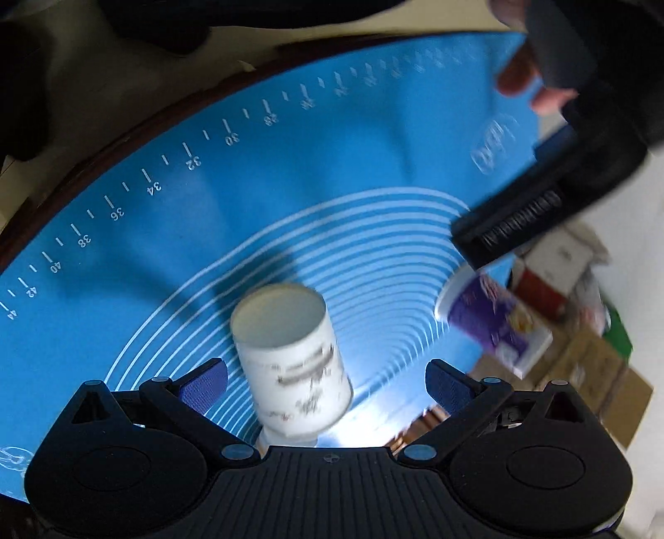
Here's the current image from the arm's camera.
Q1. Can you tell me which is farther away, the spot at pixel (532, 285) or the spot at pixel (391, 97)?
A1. Probably the spot at pixel (532, 285).

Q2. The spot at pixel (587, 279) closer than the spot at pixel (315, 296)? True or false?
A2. false

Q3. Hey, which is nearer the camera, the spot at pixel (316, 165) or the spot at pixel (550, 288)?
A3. Closer: the spot at pixel (316, 165)

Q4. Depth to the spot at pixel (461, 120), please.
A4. Around 7 inches.

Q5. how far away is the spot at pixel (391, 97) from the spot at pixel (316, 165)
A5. Just about 2 inches.

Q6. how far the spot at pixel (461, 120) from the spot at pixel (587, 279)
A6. ~43 inches

